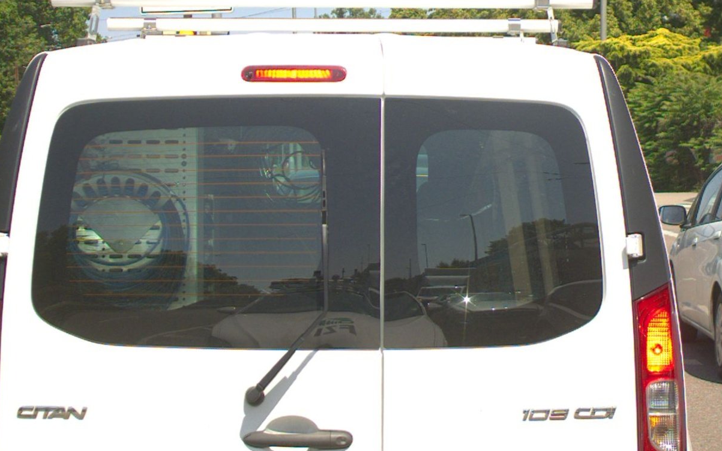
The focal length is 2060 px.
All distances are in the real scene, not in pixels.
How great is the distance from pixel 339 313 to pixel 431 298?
0.69 feet

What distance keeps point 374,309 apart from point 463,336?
20 cm

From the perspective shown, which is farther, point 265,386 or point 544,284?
point 544,284

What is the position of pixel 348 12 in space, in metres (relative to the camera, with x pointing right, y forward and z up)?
(-0.03, 4.80, 0.49)

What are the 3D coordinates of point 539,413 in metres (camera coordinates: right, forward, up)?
(0.39, 4.48, -0.41)

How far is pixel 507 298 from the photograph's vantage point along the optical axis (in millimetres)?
4509

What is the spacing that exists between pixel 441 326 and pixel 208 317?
2.12 feet

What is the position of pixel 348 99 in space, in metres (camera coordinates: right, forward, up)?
(-0.03, 4.47, 0.27)

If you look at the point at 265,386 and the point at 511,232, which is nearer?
the point at 265,386

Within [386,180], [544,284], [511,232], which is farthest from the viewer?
[511,232]

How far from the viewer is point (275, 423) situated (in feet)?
14.6

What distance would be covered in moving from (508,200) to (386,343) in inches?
27.4

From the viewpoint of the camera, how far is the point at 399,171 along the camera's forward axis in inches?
178

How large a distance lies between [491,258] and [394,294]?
0.95m

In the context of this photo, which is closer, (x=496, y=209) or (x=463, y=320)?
(x=463, y=320)

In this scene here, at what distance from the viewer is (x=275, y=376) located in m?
4.46

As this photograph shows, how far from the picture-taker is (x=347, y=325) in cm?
445

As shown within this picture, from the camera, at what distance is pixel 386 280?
173 inches

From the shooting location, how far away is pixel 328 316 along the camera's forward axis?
14.5ft

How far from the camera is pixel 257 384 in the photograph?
4.46m

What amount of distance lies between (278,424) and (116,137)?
717mm

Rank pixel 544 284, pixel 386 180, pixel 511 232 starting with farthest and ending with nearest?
pixel 511 232 → pixel 544 284 → pixel 386 180

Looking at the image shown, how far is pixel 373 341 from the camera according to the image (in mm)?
4401
